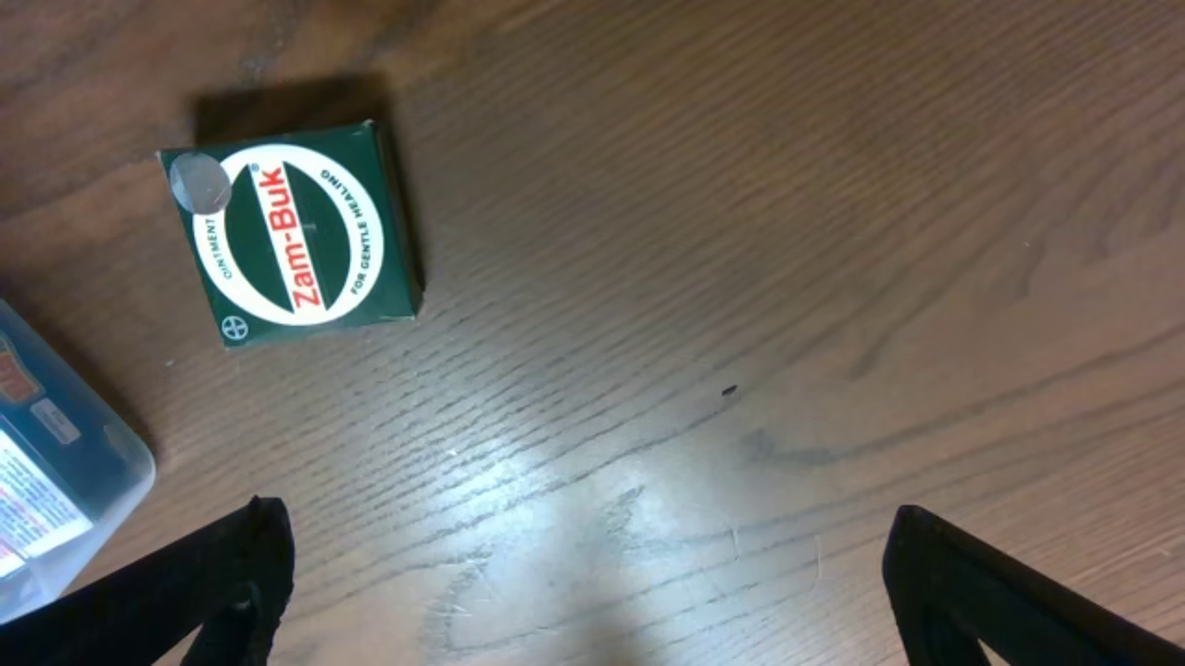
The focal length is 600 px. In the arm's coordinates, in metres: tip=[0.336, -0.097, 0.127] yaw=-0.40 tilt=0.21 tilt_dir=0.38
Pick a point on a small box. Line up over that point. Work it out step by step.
Small box: pixel (289, 206)
Going straight down, the gripper lands at: (534, 319)
Error right in the image: about -0.074 m
Error up in the image: about 0.046 m
Image right, in the arm's axes = (cos(yaw), sin(yaw)) = (cos(-0.40), sin(-0.40)) = (0.921, -0.389)
Image up, in the arm's axes = (-sin(yaw), cos(yaw)) = (0.389, 0.921)
Move = error right * image right + error up * image up = -0.074 * (0.921, -0.389) + 0.046 * (0.389, 0.921) = (-0.050, 0.071) m
Target = tip + move = (0.336, -0.097) + (-0.050, 0.071) = (0.286, -0.026) m
Length of the move = sqrt((-0.050)^2 + 0.071^2) = 0.087 m
Lined up already (within 0.02 m)? 0.087 >= 0.02, so no
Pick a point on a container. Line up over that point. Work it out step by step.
Container: pixel (76, 459)
Going straight down, the gripper lands at: (534, 319)
Error right in the image: about -0.156 m
Error up in the image: about -0.039 m
Image right, in the arm's axes = (cos(yaw), sin(yaw)) = (cos(-0.40), sin(-0.40)) = (0.921, -0.389)
Image up, in the arm's axes = (-sin(yaw), cos(yaw)) = (0.389, 0.921)
Move = error right * image right + error up * image up = -0.156 * (0.921, -0.389) + (-0.039) * (0.389, 0.921) = (-0.159, 0.025) m
Target = tip + move = (0.336, -0.097) + (-0.159, 0.025) = (0.177, -0.072) m
Length of the move = sqrt((-0.159)^2 + 0.025^2) = 0.161 m
Lined up already (within 0.02 m)? 0.161 >= 0.02, so no
